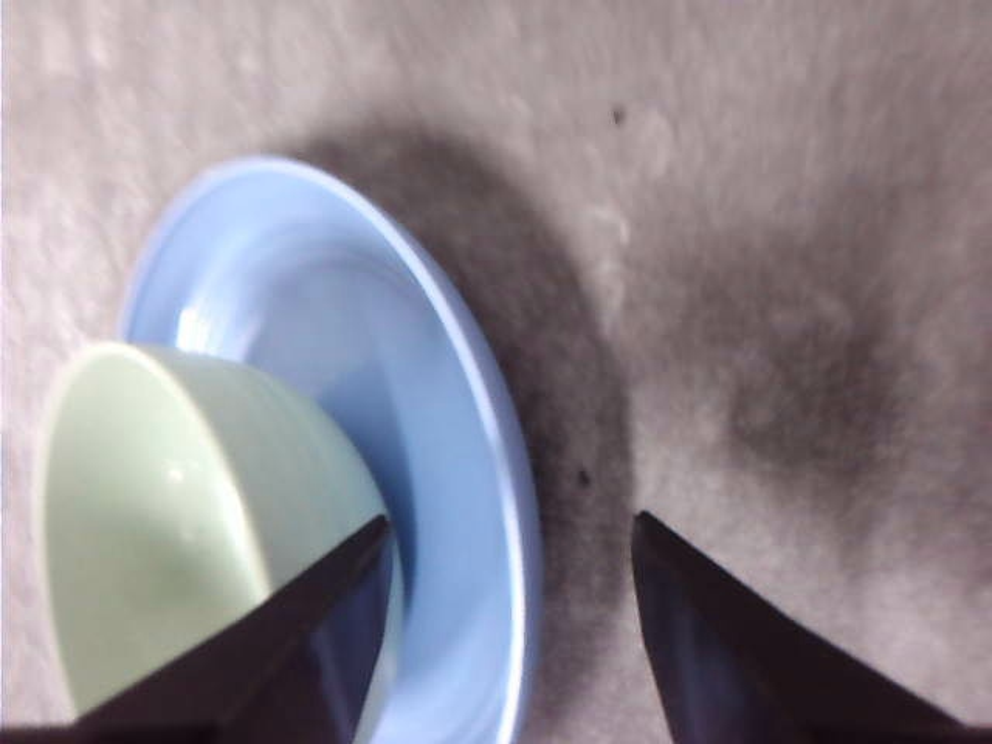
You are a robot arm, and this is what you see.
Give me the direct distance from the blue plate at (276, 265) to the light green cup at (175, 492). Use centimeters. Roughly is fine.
8
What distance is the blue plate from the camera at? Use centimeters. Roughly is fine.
21
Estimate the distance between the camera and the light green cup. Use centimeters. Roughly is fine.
22
